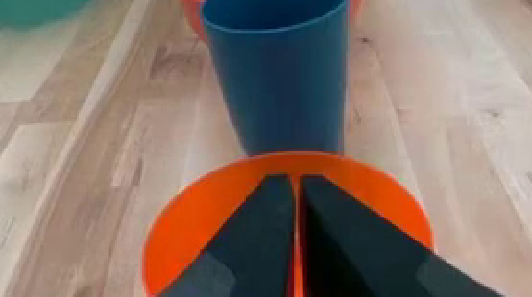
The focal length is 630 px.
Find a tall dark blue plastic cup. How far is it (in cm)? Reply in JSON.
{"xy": [283, 29], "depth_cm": 29.4}
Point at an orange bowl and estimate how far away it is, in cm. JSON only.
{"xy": [194, 217], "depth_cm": 29.0}
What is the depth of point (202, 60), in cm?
50.6
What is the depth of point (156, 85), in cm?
47.9
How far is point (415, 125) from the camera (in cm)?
38.6
